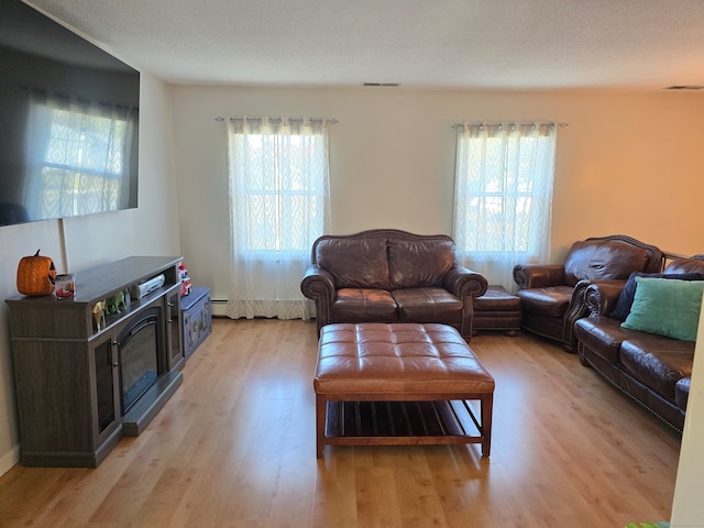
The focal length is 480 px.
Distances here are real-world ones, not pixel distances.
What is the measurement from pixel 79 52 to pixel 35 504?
2330 mm

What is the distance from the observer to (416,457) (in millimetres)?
2506

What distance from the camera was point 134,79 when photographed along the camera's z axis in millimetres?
3404

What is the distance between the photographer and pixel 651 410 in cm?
285

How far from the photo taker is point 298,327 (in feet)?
15.9

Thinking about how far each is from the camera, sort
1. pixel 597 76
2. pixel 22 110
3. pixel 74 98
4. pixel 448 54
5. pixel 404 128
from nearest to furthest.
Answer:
1. pixel 22 110
2. pixel 74 98
3. pixel 448 54
4. pixel 597 76
5. pixel 404 128

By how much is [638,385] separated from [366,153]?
321 centimetres

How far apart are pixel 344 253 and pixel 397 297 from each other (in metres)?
0.77

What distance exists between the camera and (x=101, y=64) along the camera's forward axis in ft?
9.61

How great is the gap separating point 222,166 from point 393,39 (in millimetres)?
2459

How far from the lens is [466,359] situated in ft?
8.80

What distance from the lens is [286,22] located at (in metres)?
2.84

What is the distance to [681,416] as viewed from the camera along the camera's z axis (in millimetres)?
2543

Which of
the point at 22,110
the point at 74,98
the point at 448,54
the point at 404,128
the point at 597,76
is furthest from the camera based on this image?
the point at 404,128

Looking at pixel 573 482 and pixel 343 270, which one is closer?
pixel 573 482

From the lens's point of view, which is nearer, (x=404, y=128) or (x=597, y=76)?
(x=597, y=76)

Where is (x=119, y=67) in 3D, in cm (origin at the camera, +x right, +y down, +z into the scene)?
(-155, -131, 316)

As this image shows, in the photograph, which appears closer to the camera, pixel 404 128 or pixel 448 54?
pixel 448 54

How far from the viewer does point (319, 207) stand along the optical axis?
4.90m

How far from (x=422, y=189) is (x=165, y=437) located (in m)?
3.43

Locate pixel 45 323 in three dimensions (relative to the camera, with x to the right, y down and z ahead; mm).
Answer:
(-1478, 289, 2293)

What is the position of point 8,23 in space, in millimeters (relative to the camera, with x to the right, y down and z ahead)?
(-1518, -1061, 2098)

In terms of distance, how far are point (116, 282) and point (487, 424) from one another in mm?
2197
